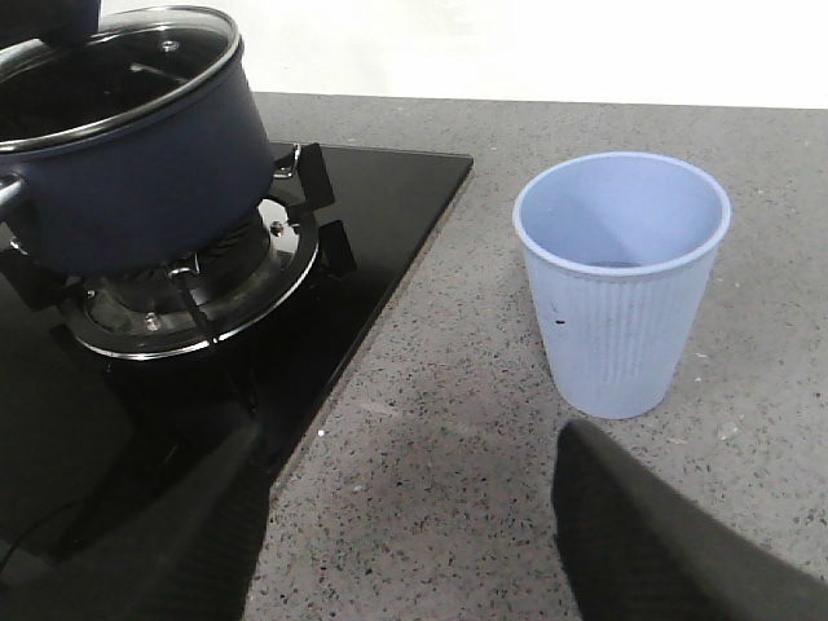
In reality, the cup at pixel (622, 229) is 3 in wide.
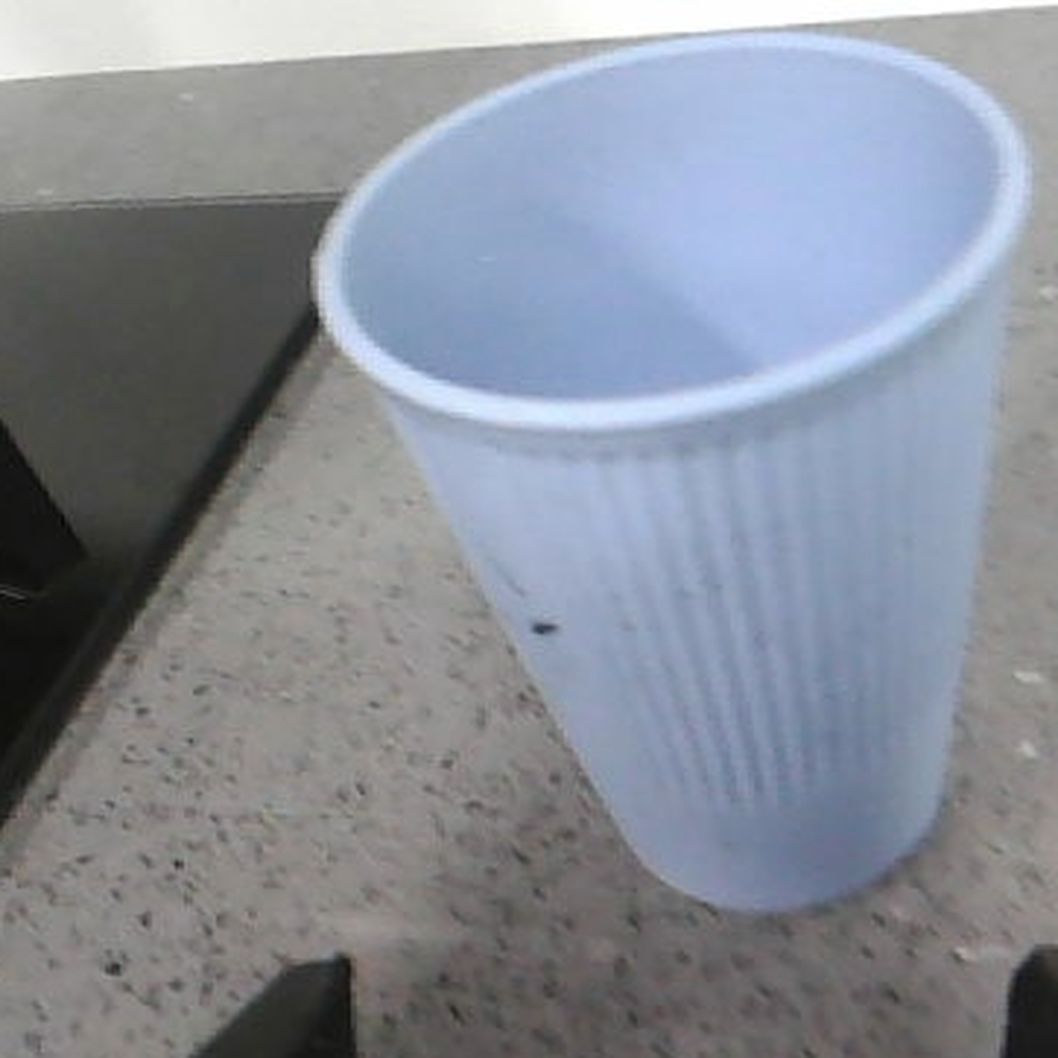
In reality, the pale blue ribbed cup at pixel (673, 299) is 3 in wide.
